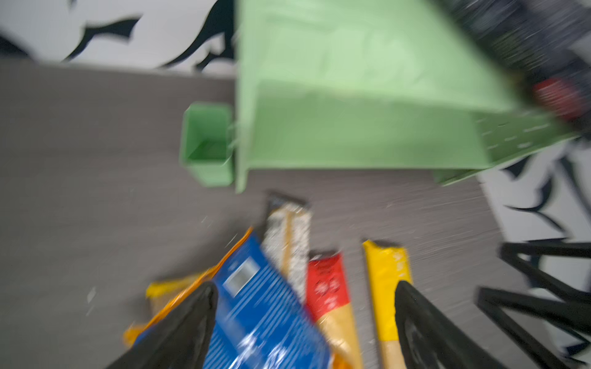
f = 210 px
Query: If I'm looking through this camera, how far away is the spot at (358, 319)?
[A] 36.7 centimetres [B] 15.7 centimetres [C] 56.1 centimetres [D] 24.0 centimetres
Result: A
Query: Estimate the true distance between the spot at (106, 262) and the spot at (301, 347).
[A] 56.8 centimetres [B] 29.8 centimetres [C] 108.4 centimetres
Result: B
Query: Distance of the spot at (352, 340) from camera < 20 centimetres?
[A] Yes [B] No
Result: B
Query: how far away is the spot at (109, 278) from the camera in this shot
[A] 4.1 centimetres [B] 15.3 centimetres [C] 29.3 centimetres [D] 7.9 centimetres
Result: C
